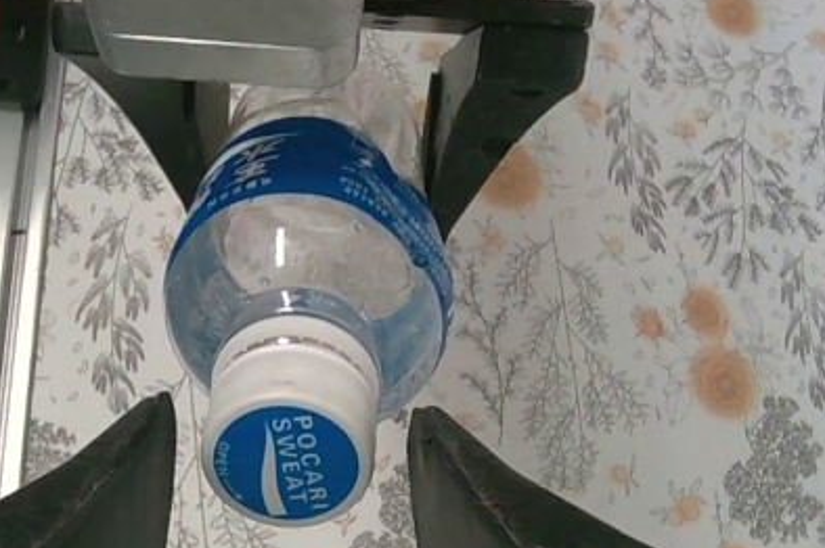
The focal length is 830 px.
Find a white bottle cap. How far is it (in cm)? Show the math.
Location: (290, 423)
Endpoints: (281, 524), (299, 316)
Size in pixels = √((299 − 281)² + (524 − 316)²) = 209 px
True size ≈ 3.6 cm
Distance = focal length × true size / size in pixels = 830 × 3.6 / 209 = 14.3 cm
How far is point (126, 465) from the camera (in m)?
0.109
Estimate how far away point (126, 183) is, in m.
0.445
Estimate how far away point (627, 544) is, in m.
0.085
